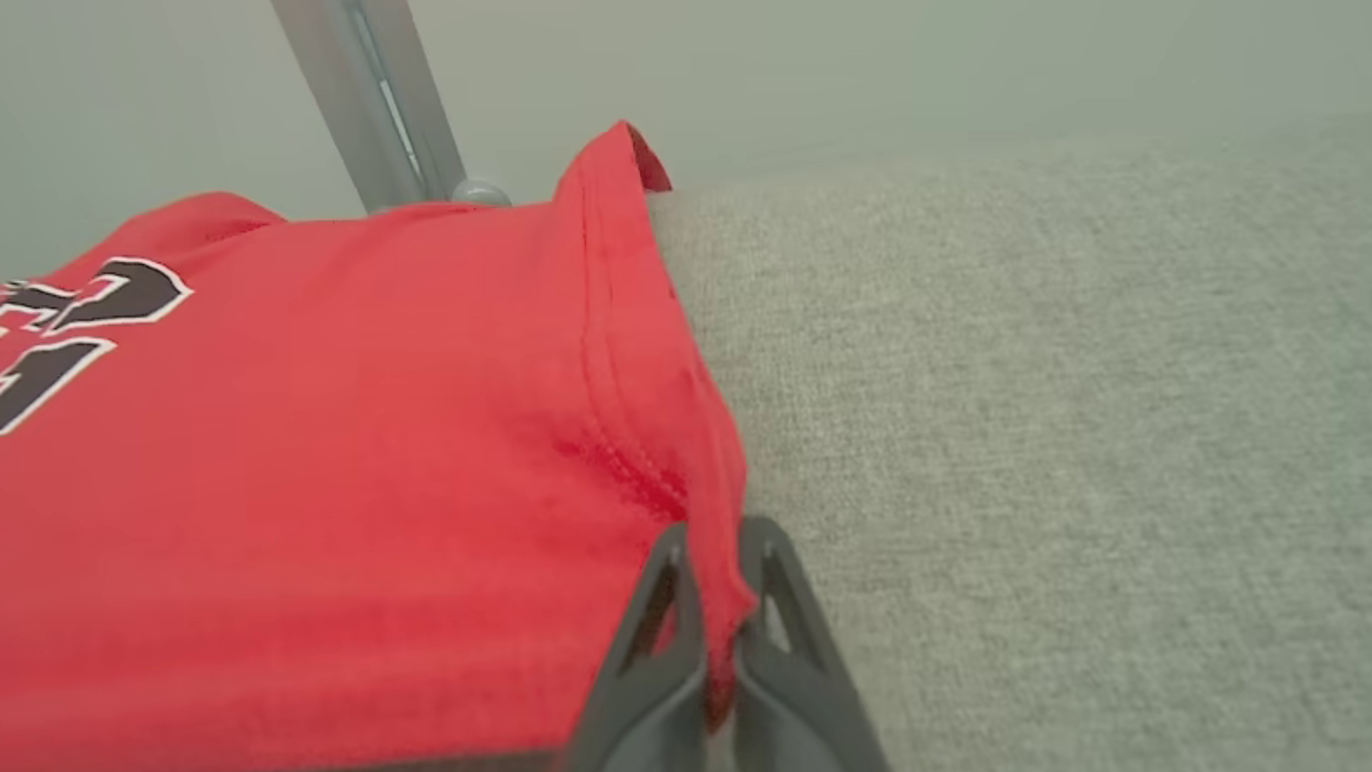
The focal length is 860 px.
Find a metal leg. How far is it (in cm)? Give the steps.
Pixel: (342, 30)
Opposite edges: (293, 55), (408, 6)
Span in the image = sqrt((408 - 293)**2 + (55 - 6)**2) = 125 px
Actual span ~ 7.4 cm
Distance from the camera = focal length * actual span / span in the image = 860 * 7.4 / 125 = 50.9 cm
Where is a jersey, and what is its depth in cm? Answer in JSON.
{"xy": [99, 549], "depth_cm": 14.0}
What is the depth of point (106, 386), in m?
0.179
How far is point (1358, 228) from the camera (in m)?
0.190
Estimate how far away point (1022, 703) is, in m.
0.114
